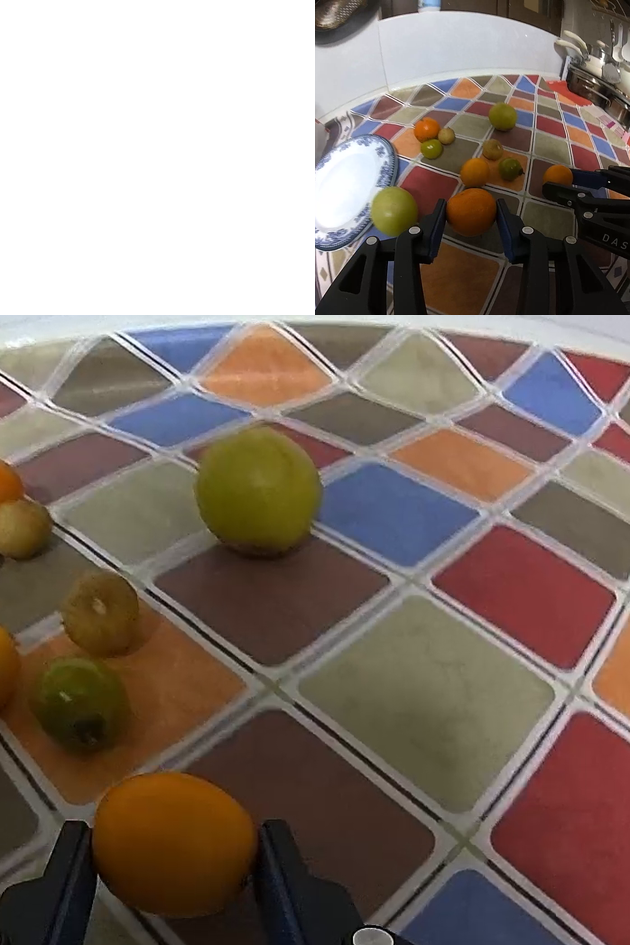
From the camera's viewpoint, is the point at (400, 903) closer in than the point at (571, 444)? Return a boolean.

True

From the camera's viewpoint, is the point at (15, 477) closer in than the point at (36, 397)? Return a boolean.

True

From the camera's viewpoint, is the point at (90, 329) closer in than the point at (219, 605)? Return a boolean.

False

i need the depth for the point at (194, 560)
Reply in plain English.

Seen from the camera, the point at (194, 560) lies at a depth of 22.3 cm.

distance the point at (194, 560) and the point at (15, 477)
Reply in plain English.

A straight line from the point at (194, 560) to the point at (15, 477) would be 9.7 cm long.

